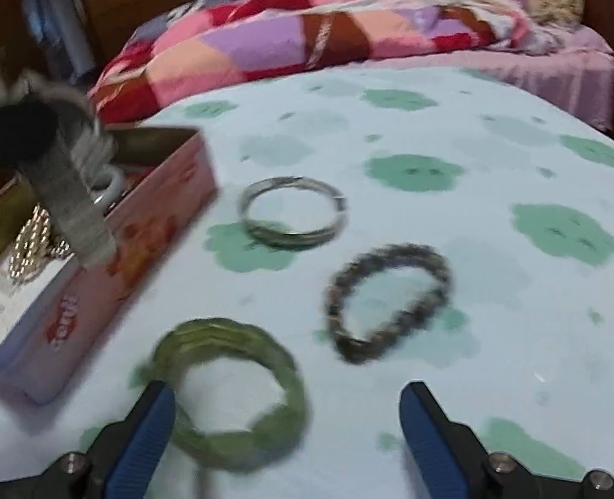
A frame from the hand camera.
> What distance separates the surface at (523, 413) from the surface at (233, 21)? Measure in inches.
46.1
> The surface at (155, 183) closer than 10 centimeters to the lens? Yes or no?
No.
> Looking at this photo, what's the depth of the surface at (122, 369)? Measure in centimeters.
16.0
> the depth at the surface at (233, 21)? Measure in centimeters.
97.1
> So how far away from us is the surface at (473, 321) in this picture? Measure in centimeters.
15.4
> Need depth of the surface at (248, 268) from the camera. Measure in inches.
7.9
